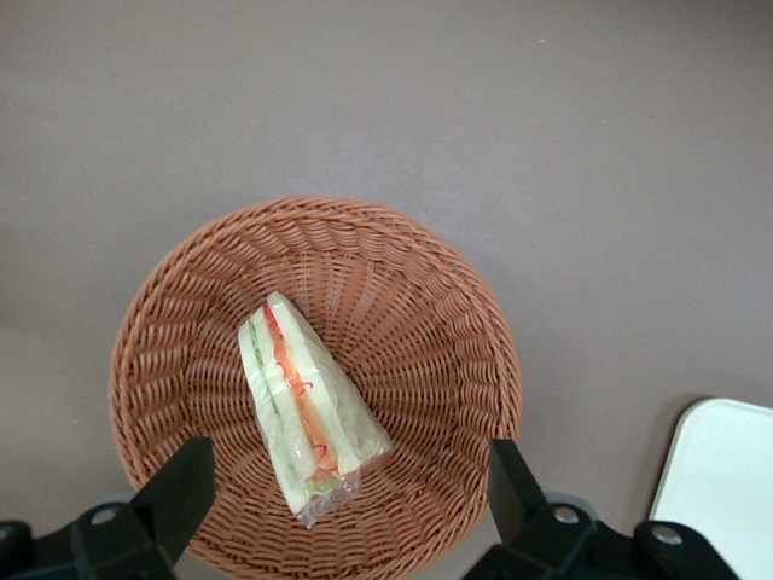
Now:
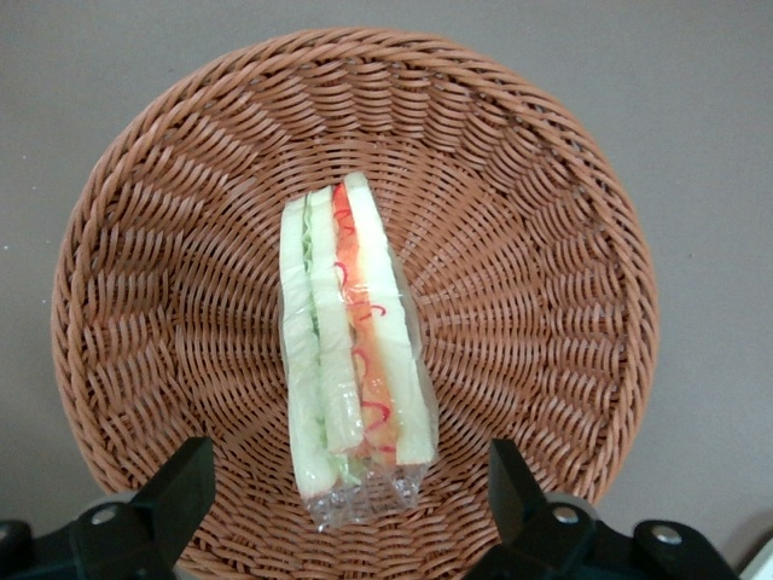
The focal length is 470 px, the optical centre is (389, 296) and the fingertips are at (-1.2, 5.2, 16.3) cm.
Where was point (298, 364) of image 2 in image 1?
[271, 436]
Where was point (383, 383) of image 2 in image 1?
[320, 431]
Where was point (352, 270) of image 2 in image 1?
[286, 364]
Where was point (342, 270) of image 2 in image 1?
[281, 366]
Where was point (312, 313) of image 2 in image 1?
[271, 401]
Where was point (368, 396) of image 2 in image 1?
[315, 441]
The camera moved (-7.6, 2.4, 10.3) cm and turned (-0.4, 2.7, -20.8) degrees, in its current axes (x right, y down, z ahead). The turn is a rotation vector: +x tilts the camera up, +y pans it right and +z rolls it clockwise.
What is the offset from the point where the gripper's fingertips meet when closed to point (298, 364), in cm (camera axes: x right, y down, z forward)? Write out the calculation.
In image 1: (271, 436)
Lens distortion: small
With the camera's turn undone = (271, 436) rotated by (0.4, -2.7, 20.8) degrees = (206, 379)
Parallax in x = 206 - 298 = -92 px
Pixels from centre = 206 - 389 = -183 px
Depth = (focal length * move right - pixels from centre * move ahead) / parallax = (470 * (-7.6) - (-183) * 10.3) / (-92) = (-3572 - (-1884.9)) / (-92) = -1687.1 / (-92) = 18.3 cm
Right of the camera = (x - centre x) * depth / focal length = (298 - 389) * 18.3 / 470 = -3.5 cm
Down from the camera = (y - centre y) * depth / focal length = (364 - 296) * 18.3 / 470 = 2.6 cm
Offset = (right, down, depth) - fingertips = (-3.5, 2.6, 18.3) - (-1.2, 5.2, 16.3) = (-2.3, -2.6, 2.0) cm
If I closed now, would that point be between the fingertips? no
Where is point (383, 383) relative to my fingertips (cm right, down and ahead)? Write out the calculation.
In image 1: (320, 431)
Lens distortion: small
With the camera's turn undone = (320, 431) rotated by (0.4, -2.7, 20.8) degrees = (254, 391)
Parallax in x = 254 - 383 = -129 px
Pixels from centre = 254 - 389 = -135 px
Depth = (focal length * move right - pixels from centre * move ahead) / parallax = (470 * (-7.6) - (-135) * 10.3) / (-129) = (-3572 - (-1390.5)) / (-129) = -2181.5 / (-129) = 16.9 cm
Right of the camera = (x - centre x) * depth / focal length = (383 - 389) * 16.9 / 470 = -0.2 cm
Down from the camera = (y - centre y) * depth / focal length = (383 - 296) * 16.9 / 470 = 3.1 cm
Offset = (right, down, depth) - fingertips = (-0.2, 3.1, 16.9) - (-1.2, 5.2, 16.3) = (1.0, -2.1, 0.6) cm
If I closed now, would that point be between the fingertips? no
